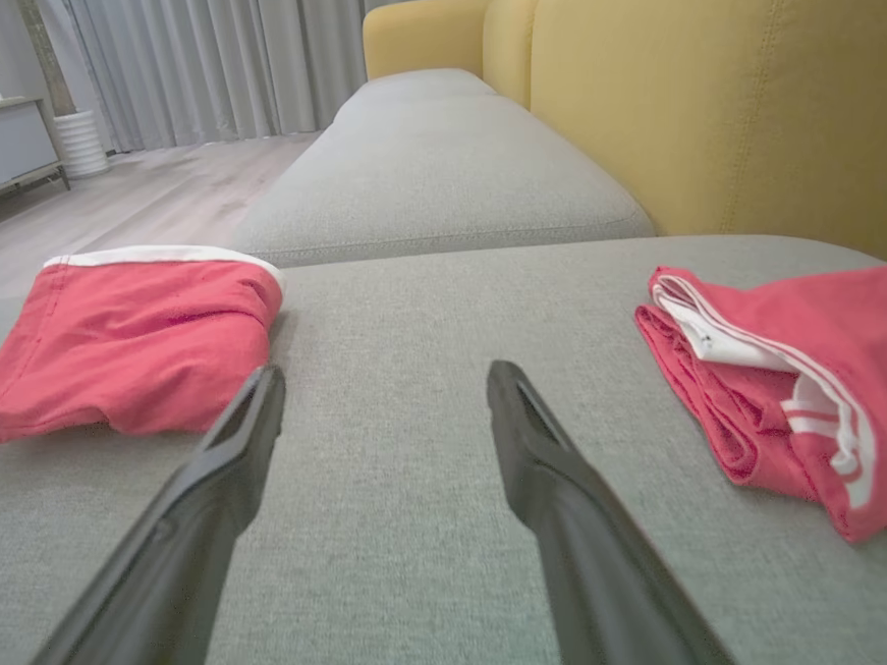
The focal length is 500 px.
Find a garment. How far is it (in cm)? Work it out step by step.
Position in the image: (135, 345)
Edge pixels: (0, 348), (267, 334)
Span in pixels = sqrt((267 - 0)^2 + (348 - 334)^2) = 267 px
Physical span ≈ 14.8 cm
Depth = focal length * physical span / span in pixels = 500 * 14.8 / 267 = 27.7 cm
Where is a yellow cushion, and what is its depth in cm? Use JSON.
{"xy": [782, 70], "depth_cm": 44.7}
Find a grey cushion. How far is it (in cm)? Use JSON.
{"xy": [434, 172], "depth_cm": 70.1}
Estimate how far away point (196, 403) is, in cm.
23.8
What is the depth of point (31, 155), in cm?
251.6
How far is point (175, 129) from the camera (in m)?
3.585
